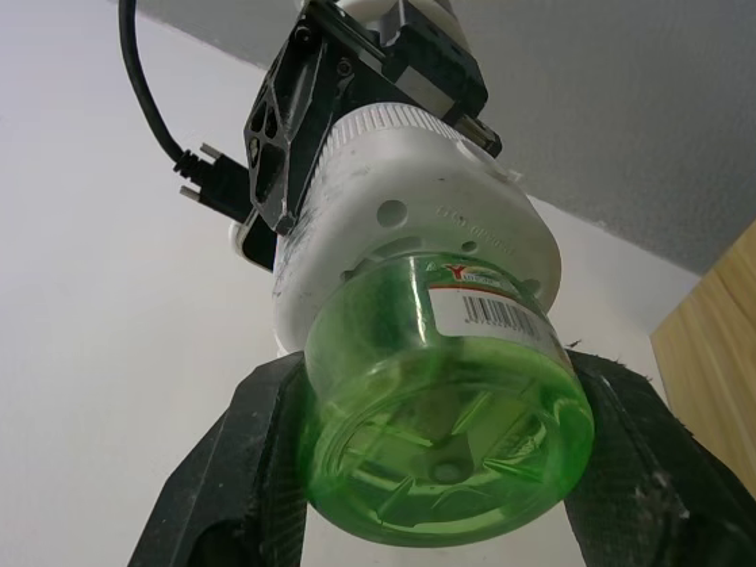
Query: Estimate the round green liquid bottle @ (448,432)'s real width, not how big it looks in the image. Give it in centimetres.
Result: 3.8 cm
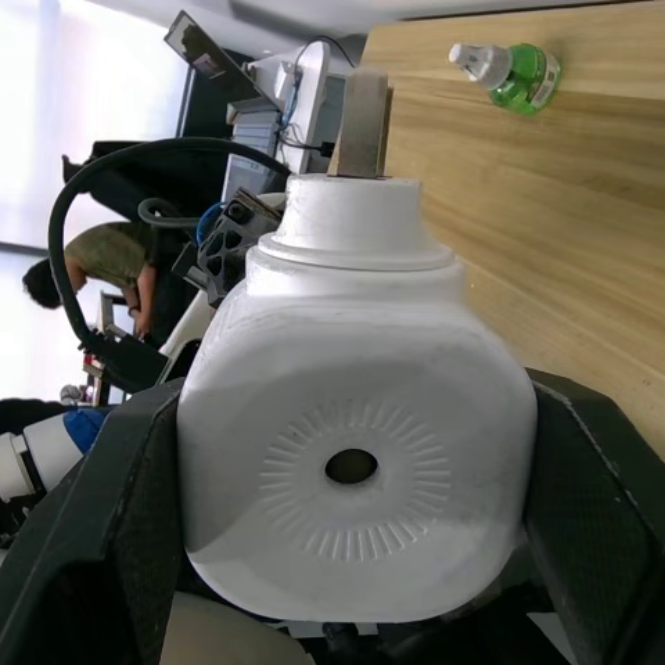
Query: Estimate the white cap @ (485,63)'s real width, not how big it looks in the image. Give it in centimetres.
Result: 2.4 cm
